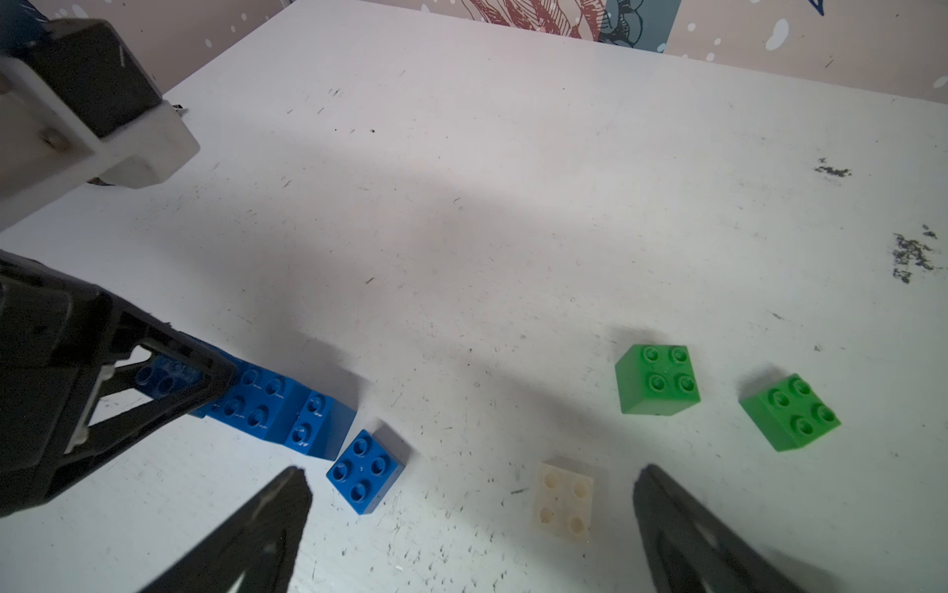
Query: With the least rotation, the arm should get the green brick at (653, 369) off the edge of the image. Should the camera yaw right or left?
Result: left
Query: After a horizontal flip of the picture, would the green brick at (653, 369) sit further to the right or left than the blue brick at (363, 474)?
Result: left
